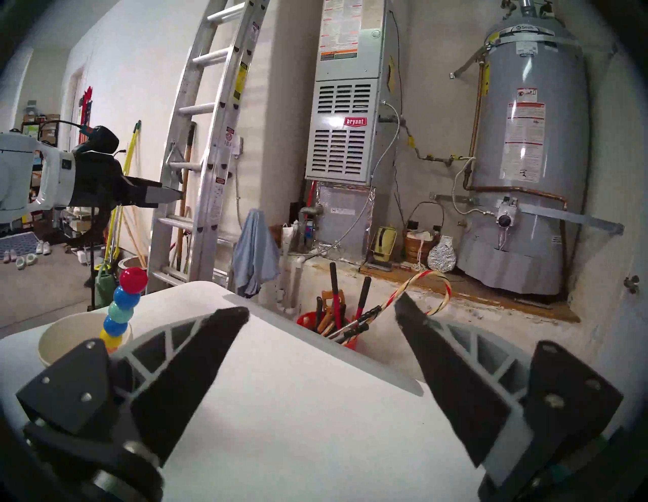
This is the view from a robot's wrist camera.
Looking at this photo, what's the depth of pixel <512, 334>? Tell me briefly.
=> Roughly 1.03m.
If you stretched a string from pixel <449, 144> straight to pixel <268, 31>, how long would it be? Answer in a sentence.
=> I'd say 1.36m.
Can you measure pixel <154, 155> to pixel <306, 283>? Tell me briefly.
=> Somewhere around 1.62m.
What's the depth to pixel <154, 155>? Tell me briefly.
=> 1.83m from the camera.
